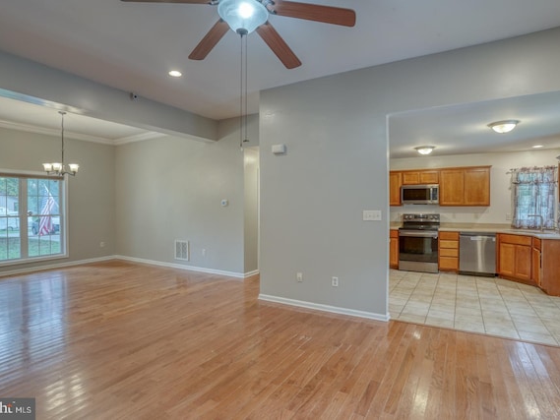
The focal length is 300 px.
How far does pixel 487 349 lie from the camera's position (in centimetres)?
283

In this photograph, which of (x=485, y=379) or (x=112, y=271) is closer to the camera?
(x=485, y=379)

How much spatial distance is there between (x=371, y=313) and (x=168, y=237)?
4.83 metres

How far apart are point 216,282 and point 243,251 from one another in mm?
757

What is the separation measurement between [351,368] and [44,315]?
376 cm

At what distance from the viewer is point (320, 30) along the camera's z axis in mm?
2792

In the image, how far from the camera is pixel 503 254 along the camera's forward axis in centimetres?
542

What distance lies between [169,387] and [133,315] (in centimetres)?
180

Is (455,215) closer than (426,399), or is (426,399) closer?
(426,399)

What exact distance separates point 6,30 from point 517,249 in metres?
7.44

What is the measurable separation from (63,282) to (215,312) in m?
3.37

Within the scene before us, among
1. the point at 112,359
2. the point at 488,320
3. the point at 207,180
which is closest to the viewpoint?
the point at 112,359

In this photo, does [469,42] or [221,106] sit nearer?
[469,42]

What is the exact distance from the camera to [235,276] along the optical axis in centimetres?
573

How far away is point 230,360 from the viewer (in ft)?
8.73

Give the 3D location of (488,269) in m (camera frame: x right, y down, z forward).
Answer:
(3.90, 1.10, 5.60)

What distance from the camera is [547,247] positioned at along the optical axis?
4.43 m

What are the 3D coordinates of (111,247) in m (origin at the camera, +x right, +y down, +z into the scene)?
(-4.32, 0.96, 7.76)

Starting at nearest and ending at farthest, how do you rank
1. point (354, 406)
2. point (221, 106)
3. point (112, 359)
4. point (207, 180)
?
1. point (354, 406)
2. point (112, 359)
3. point (221, 106)
4. point (207, 180)

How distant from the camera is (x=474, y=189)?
6129 millimetres

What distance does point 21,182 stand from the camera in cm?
629

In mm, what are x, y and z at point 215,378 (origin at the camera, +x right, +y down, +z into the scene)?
(-516, 1336, 2397)

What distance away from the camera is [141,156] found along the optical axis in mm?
7261
